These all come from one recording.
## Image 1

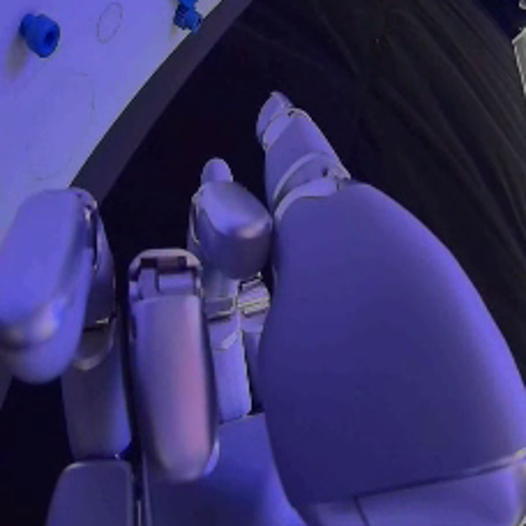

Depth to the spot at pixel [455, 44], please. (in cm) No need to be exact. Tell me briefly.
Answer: Close to 126 centimeters.
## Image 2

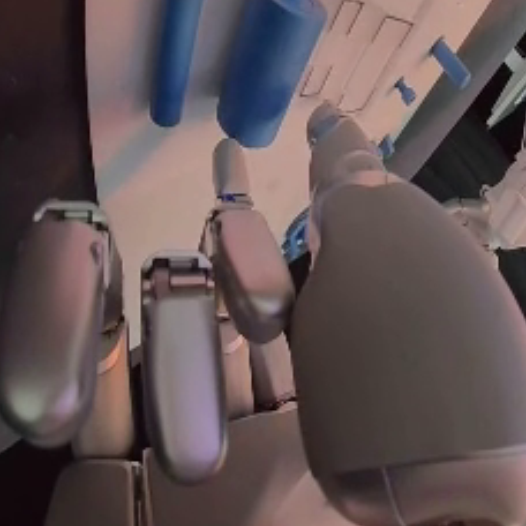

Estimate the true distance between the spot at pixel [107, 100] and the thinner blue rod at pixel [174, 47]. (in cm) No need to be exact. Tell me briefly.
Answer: Just about 4 centimeters.
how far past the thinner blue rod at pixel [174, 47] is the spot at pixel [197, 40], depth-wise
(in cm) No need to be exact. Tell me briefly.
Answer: That's about 2 centimeters.
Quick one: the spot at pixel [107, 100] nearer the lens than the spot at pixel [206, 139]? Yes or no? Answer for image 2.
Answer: yes
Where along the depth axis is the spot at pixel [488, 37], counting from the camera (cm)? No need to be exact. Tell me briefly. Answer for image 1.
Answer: Somewhere near 164 centimeters.
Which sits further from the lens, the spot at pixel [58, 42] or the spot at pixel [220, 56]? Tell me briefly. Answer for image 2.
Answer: I think the spot at pixel [220, 56].
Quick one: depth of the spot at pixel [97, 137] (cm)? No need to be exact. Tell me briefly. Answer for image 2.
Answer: Around 12 centimeters.
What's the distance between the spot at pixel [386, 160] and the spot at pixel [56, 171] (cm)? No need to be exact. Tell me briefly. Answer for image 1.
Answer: Around 77 centimeters, point to point.
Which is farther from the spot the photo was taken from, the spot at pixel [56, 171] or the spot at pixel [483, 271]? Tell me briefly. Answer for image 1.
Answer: Probably the spot at pixel [483, 271].
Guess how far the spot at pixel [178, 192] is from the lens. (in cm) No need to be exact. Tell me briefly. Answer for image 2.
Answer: Maybe 19 centimeters.
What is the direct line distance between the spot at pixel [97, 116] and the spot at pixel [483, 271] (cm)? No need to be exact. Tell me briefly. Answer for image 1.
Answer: Roughly 117 centimeters in a straight line.
